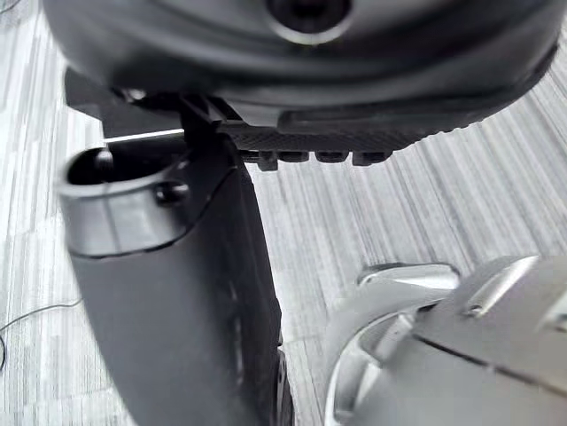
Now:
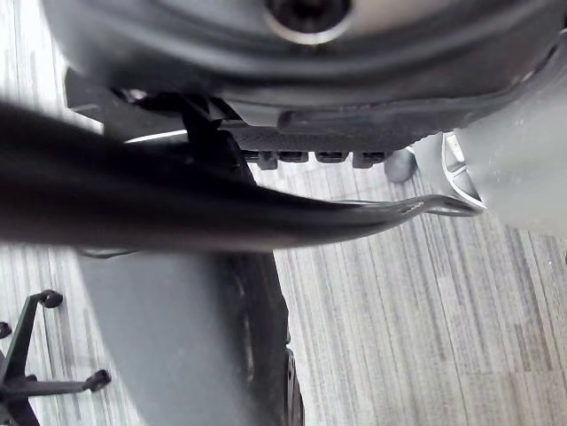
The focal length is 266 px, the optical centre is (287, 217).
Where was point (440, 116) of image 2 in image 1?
on the gripper
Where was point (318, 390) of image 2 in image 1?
out of view
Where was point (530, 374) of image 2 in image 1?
out of view
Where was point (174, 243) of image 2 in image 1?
moved
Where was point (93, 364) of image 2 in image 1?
out of view
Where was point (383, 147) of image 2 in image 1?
on the gripper
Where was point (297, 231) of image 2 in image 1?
moved
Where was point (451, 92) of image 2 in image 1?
on the gripper
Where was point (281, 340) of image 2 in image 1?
on the gripper
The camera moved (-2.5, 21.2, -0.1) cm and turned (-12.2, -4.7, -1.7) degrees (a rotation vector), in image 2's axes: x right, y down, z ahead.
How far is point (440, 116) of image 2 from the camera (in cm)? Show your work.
Same point in image 1: it moves with the camera, so can't triangulate
Estimated depth: about 6.2 cm
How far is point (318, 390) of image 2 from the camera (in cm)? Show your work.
Same point in image 1: out of view, so can't triangulate
Estimated depth: about 63.5 cm
